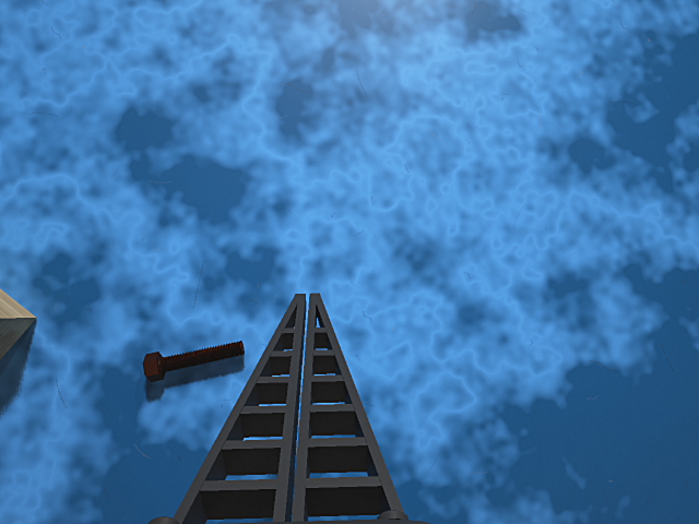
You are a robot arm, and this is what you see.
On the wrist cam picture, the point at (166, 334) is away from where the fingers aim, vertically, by 38 millimetres down.
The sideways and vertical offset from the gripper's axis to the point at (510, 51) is 85 millimetres to the right and 53 millimetres up.
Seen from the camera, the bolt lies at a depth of 194 millimetres.
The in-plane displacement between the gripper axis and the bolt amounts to 48 millimetres to the left and 42 millimetres down.
